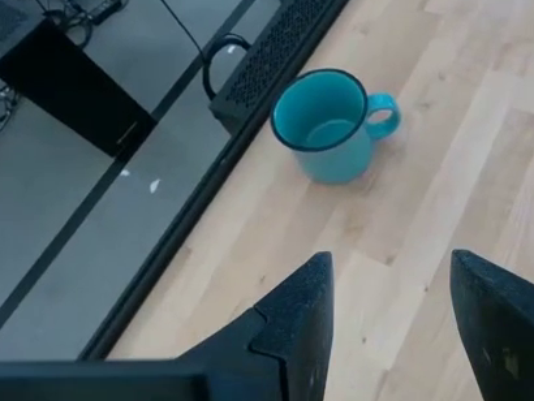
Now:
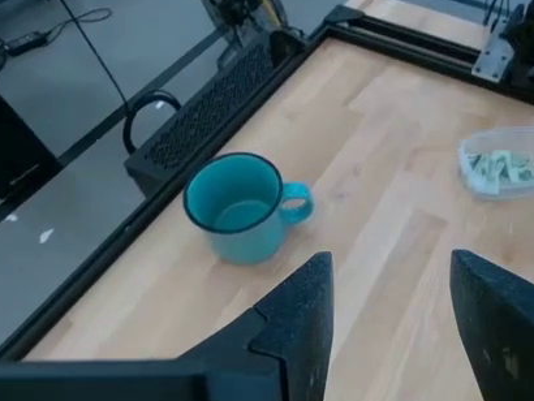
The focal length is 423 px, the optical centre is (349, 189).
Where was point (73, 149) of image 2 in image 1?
[162, 103]
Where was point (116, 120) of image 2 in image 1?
[195, 70]
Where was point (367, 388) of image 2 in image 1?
hidden
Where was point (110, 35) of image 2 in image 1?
out of view
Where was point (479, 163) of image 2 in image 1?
out of view
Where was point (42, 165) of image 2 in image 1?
[139, 123]
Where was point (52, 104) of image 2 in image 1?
[138, 64]
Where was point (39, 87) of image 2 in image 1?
[124, 50]
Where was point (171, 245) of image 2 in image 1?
[265, 172]
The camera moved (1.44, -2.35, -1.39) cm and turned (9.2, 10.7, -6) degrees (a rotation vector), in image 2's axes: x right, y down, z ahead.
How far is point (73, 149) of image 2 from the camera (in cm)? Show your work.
Match in image 1: (162, 103)
Lens distortion: small
With the camera's turn undone = (162, 103) rotated by (-9.2, -10.7, 6) degrees = (72, 142)
Shift in y = 142 - 149 = -7 px, too small to triangulate
Depth ≈ 167.1 cm
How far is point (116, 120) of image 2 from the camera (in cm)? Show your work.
Match in image 1: (195, 70)
Lens distortion: small
With the camera's turn undone = (195, 70) rotated by (-9.2, -10.7, 6) degrees = (117, 113)
Shift in y = 113 - 120 = -7 px, too small to triangulate
Depth ≈ 176.9 cm
